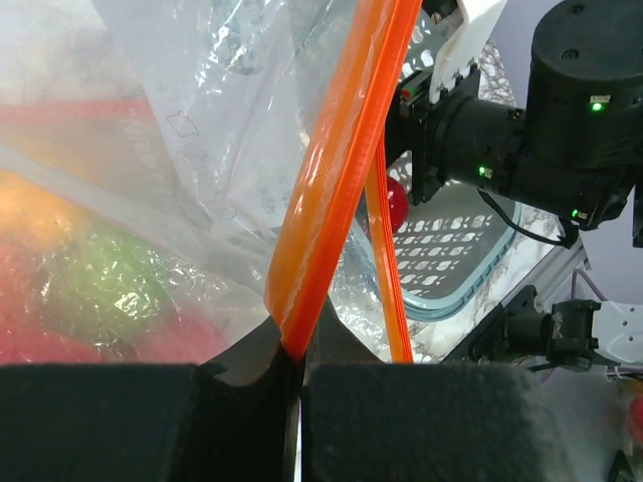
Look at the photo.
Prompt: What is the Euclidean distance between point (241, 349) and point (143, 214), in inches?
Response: Approximately 10.6 in

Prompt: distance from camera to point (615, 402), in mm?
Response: Approximately 782 mm

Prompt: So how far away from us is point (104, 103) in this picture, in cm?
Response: Approximately 32.6 cm

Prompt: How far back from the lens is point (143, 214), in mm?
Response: Approximately 318 mm

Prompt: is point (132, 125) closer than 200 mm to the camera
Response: No

